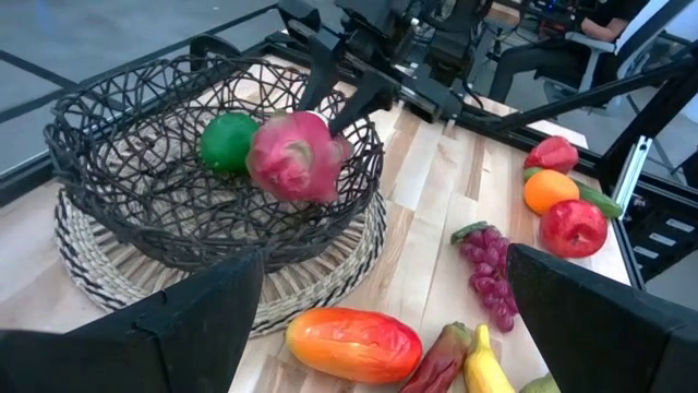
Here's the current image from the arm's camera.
In which direction, left or right, would the green fruit at (231, 129) need to slide to be horizontally centred in this wrist-camera image?
right
Would a finger opening of 3 centimetres be wide enough for the pink dragon fruit at (297, 157)? Return a boolean.
false
